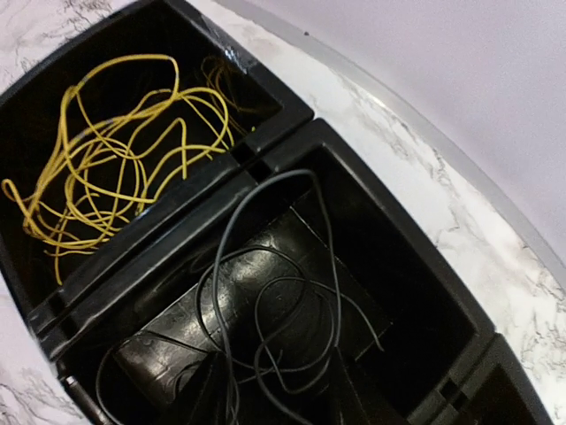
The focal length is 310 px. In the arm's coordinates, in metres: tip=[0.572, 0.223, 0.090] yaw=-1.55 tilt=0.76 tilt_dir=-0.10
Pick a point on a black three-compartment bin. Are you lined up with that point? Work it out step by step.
Black three-compartment bin: at (445, 369)
Spot straight below the gripper: (263, 339)
Gap right in the picture ≈ 0.066 m
Gap up in the picture ≈ -0.010 m
Picture right, in the arm's axes = (cos(yaw), sin(yaw)) = (cos(-1.55), sin(-1.55)) = (0.021, -1.000)
Picture up, in the arm's axes = (-sin(yaw), cos(yaw)) = (1.000, 0.021)
Move = gap right × picture right + gap up × picture up = 0.066 × (0.021, -1.000) + (-0.010) × (1.000, 0.021) = (-0.009, -0.066) m
New position = tip + move = (0.572, 0.223) + (-0.009, -0.066) = (0.563, 0.157) m
Length of the move = √((-0.009)² + (-0.066)²) = 0.067 m
Lined up (within 0.02 m)? 0.067 ≥ 0.02, so no
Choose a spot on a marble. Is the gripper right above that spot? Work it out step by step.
Marble: at (523, 300)
Spot straight below the gripper: (263, 339)
Gap right in the picture ≈ 0.216 m
Gap up in the picture ≈ 0.003 m
Picture right, in the arm's axes = (cos(yaw), sin(yaw)) = (cos(-1.55), sin(-1.55)) = (0.021, -1.000)
Picture up, in the arm's axes = (-sin(yaw), cos(yaw)) = (1.000, 0.021)
Move = gap right × picture right + gap up × picture up = 0.216 × (0.021, -1.000) + 0.003 × (1.000, 0.021) = (0.008, -0.216) m
New position = tip + move = (0.572, 0.223) + (0.008, -0.216) = (0.580, 0.007) m
Length of the move = √(0.008² + (-0.216)²) = 0.216 m
Lined up (within 0.02 m)? 0.216 ≥ 0.02, so no
